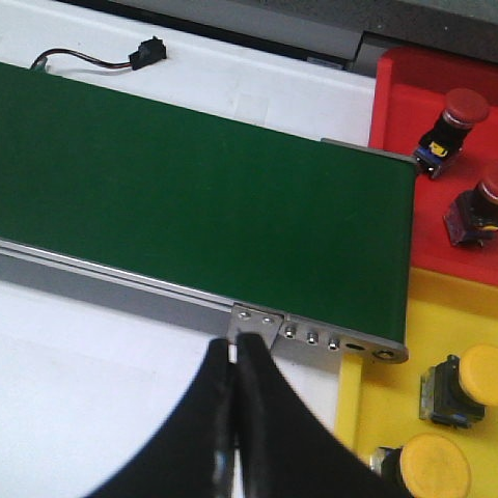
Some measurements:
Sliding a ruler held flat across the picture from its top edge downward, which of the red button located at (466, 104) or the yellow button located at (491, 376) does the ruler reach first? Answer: The red button
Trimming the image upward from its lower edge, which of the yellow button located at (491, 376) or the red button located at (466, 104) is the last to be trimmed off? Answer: The red button
